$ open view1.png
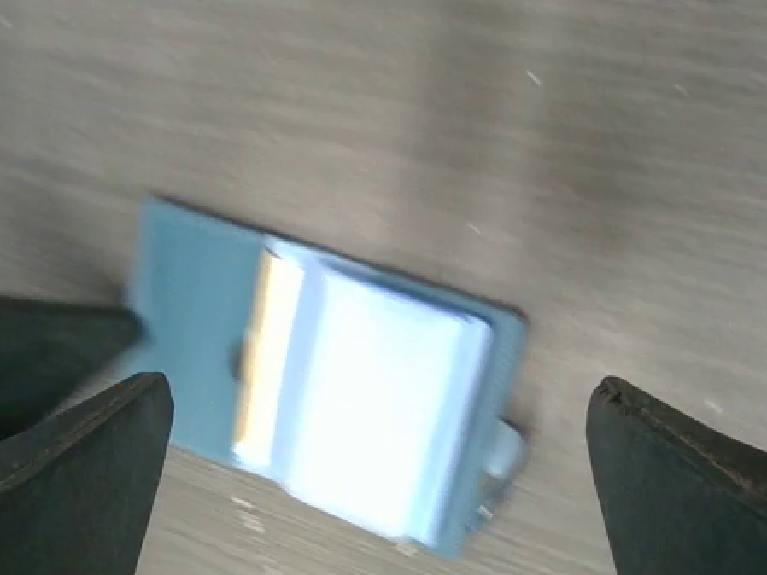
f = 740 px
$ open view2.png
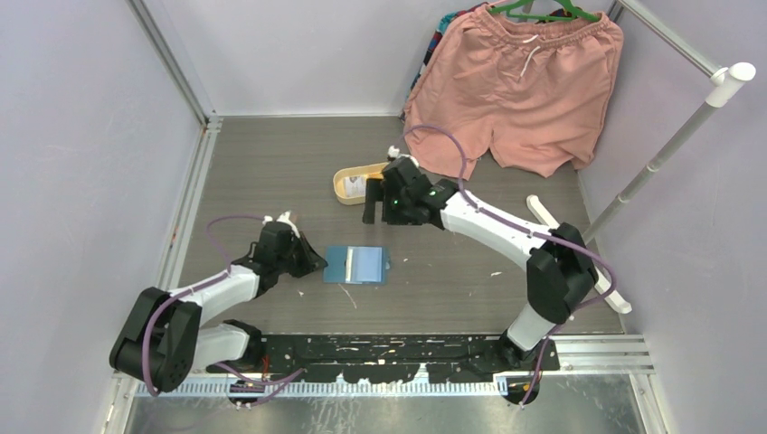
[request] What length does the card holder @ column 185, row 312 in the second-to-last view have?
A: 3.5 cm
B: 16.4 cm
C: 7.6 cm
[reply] B: 16.4 cm
